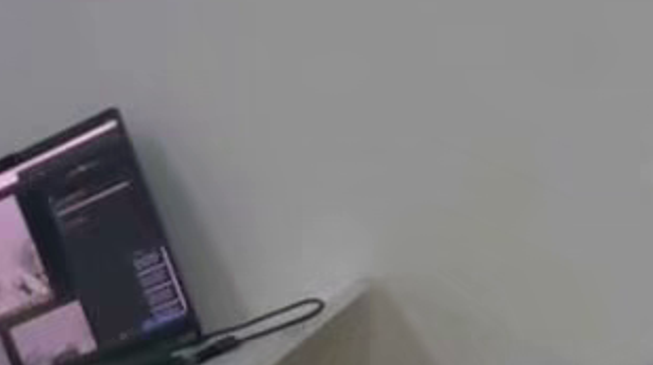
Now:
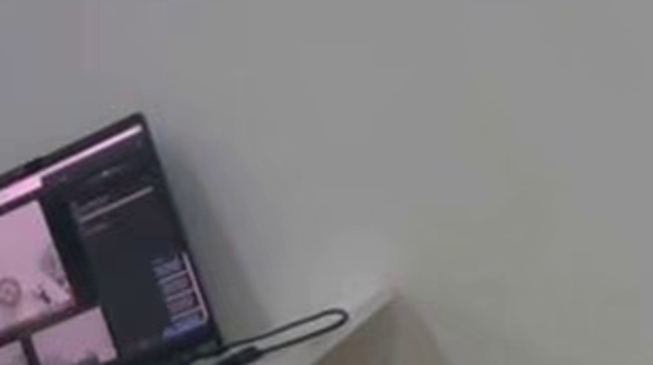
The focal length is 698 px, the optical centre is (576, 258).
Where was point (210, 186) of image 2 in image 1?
[186, 180]
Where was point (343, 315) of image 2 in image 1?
[320, 304]
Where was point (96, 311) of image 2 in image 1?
[74, 304]
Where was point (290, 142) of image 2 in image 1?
[265, 136]
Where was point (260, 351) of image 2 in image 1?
[239, 340]
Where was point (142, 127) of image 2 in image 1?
[117, 122]
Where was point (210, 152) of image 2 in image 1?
[186, 146]
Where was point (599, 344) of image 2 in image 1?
[570, 330]
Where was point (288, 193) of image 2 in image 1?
[264, 185]
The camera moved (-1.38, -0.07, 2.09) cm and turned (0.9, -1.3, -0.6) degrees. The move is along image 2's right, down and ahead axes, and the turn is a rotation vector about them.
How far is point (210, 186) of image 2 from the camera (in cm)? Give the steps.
Same point in image 1: (186, 180)
Lens distortion: small
Without the rotation = (186, 180) rotated by (-0.9, 1.3, 0.6) degrees = (208, 188)
Parallax in x = 208 - 210 = -2 px, too small to triangulate
Depth ~ 73.9 cm
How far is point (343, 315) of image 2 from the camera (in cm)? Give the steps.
Same point in image 1: (320, 304)
Lens distortion: small
Without the rotation = (320, 304) rotated by (-0.9, 1.3, 0.6) degrees = (337, 312)
Parallax in x = 337 - 343 = -6 px, too small to triangulate
Depth ~ 58.5 cm
